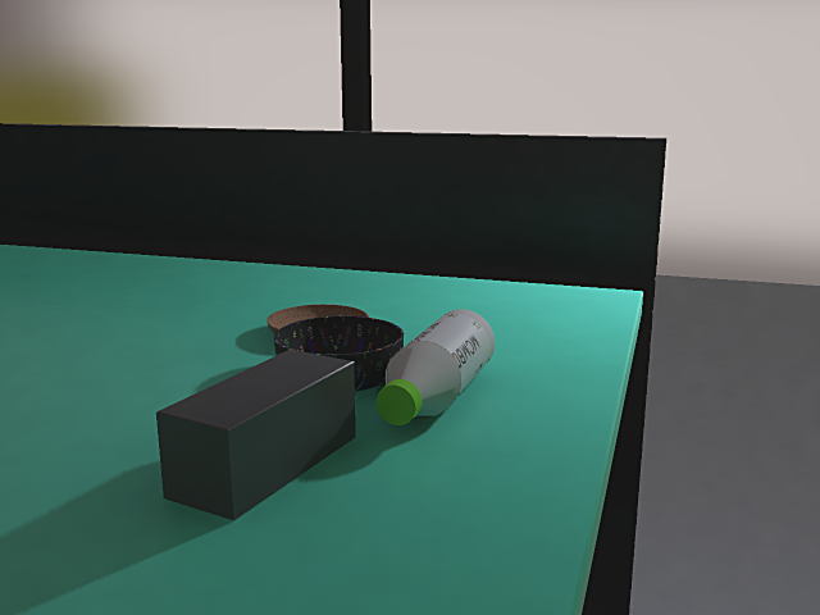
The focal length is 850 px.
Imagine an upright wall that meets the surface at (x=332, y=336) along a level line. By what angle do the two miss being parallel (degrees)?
15
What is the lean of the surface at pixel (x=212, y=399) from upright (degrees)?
90
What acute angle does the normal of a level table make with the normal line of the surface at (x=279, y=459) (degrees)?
90
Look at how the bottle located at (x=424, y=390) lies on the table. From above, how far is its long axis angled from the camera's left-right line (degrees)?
69
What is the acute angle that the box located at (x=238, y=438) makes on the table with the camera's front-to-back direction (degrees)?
29
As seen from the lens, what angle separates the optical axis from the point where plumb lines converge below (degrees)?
74
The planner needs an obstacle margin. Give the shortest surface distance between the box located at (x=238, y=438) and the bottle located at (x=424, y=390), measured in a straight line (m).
0.015
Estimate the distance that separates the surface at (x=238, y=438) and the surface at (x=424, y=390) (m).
0.160
